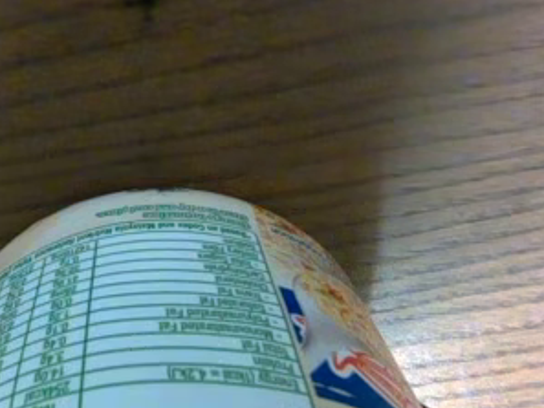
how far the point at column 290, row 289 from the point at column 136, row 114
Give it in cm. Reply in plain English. The distance is about 3.2 cm.
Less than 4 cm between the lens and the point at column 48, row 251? No
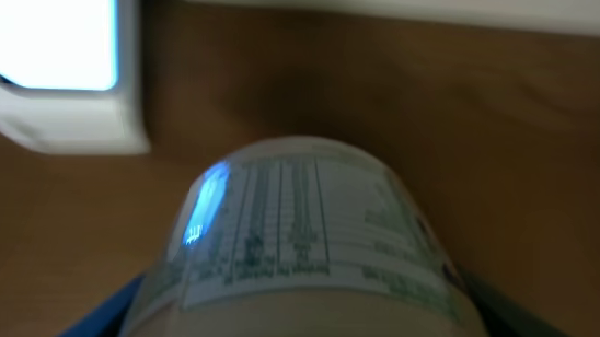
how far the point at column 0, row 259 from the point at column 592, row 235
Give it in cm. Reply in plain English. The distance is about 52.3 cm.
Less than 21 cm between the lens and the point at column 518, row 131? No
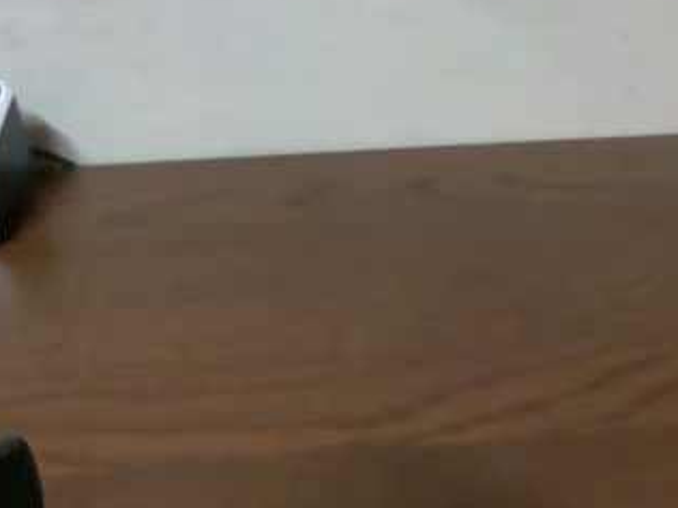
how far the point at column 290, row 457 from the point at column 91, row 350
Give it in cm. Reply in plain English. The distance is about 14.1 cm.
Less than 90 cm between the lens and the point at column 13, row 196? Yes
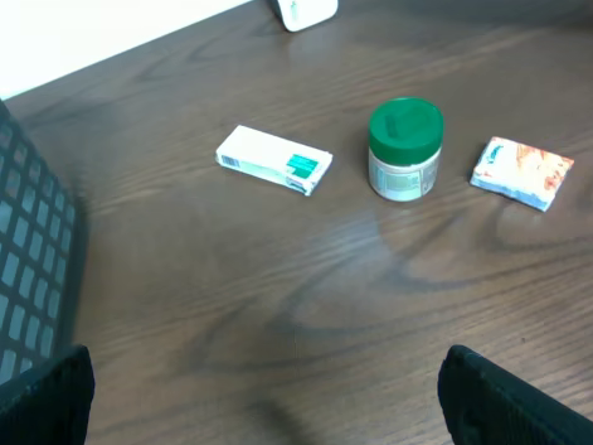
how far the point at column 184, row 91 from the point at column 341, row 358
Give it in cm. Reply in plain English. The distance is about 43.1 cm.
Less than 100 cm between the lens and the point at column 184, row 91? Yes
